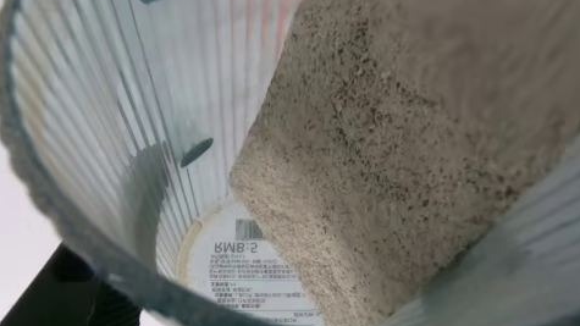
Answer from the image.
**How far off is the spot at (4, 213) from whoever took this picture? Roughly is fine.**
295 mm

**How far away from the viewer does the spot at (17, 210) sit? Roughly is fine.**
296 mm

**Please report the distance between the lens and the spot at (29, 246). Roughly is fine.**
296 mm

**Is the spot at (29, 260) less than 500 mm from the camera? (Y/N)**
Y

